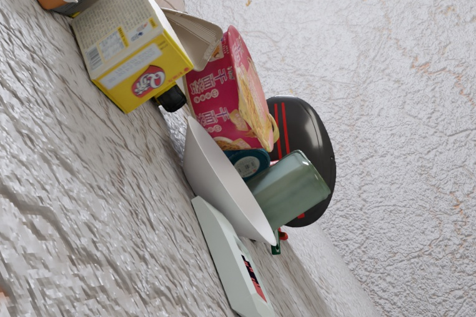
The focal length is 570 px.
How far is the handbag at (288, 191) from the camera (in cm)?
78.6
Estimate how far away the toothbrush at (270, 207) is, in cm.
86.5
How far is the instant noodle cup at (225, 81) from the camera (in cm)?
77.7
